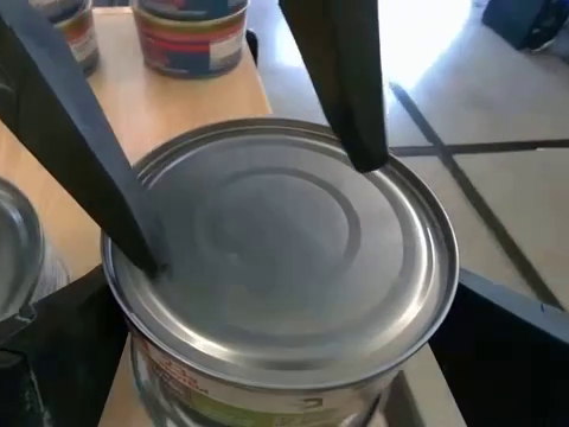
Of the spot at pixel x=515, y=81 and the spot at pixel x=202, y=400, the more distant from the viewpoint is the spot at pixel x=515, y=81.
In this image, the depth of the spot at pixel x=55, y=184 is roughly 20.5 centimeters.
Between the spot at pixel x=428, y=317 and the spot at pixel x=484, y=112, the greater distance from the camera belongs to the spot at pixel x=484, y=112.
